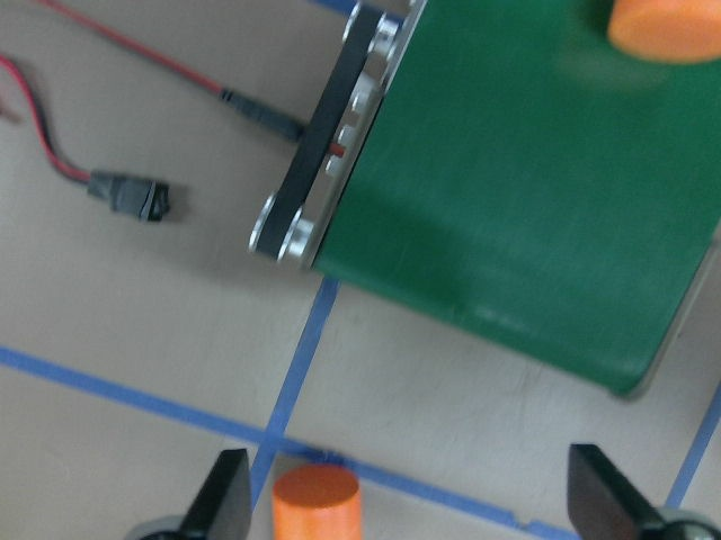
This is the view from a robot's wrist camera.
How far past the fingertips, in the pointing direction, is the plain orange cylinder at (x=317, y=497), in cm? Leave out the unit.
9.3

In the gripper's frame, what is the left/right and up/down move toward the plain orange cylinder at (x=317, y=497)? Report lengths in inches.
left 1.4 / down 2.6

